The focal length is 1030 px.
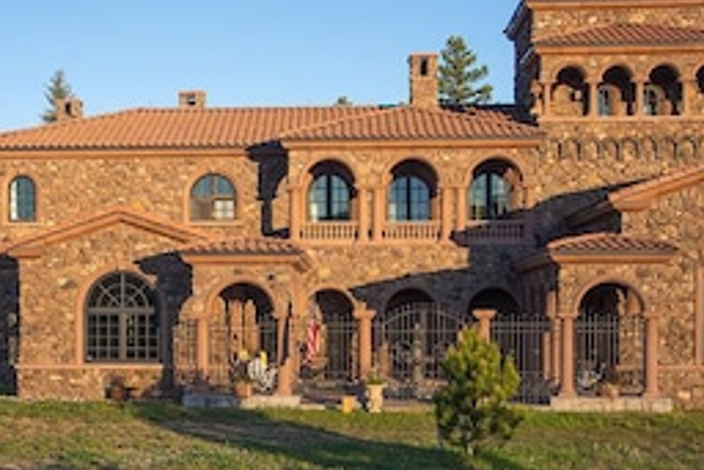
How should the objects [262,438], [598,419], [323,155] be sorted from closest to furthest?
[262,438]
[598,419]
[323,155]

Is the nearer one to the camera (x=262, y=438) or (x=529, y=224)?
(x=262, y=438)

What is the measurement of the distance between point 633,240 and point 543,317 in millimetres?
3032

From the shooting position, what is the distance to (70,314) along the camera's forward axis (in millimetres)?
25933

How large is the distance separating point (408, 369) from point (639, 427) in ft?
29.2

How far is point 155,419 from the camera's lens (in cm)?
2180

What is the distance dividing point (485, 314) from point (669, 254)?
5.76m

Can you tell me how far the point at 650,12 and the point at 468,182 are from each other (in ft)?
28.5

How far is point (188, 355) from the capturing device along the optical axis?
2569cm

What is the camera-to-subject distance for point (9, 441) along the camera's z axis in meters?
17.2

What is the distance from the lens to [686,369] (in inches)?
1017

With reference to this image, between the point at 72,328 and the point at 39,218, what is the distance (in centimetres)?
584

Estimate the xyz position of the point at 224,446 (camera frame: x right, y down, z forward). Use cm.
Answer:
(-218, 363, 1739)

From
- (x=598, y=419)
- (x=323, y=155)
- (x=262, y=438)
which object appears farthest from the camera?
(x=323, y=155)

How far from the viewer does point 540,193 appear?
31.2 metres

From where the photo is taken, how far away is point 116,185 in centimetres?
3090

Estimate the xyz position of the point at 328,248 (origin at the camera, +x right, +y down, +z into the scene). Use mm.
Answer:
(-715, 417, 29991)

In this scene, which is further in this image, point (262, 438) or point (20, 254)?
point (20, 254)

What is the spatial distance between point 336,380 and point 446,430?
1307 centimetres

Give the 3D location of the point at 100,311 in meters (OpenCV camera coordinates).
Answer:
(-6.54, 1.96, 26.23)

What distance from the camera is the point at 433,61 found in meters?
35.4

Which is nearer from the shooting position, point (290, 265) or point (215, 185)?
point (290, 265)

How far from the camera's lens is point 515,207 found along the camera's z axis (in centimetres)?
3125
